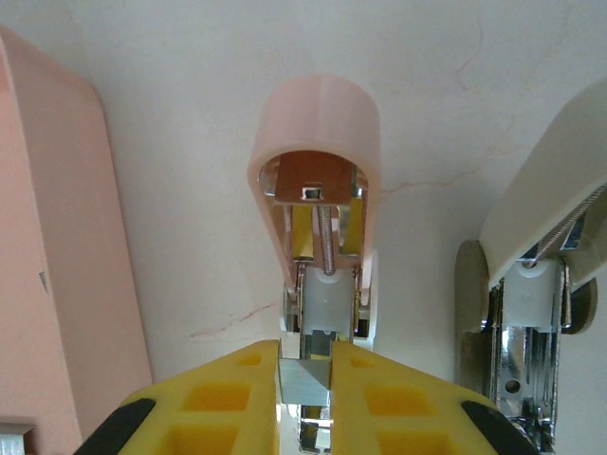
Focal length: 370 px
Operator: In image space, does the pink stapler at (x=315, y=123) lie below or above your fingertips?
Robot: above
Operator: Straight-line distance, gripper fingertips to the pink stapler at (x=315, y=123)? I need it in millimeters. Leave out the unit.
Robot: 62
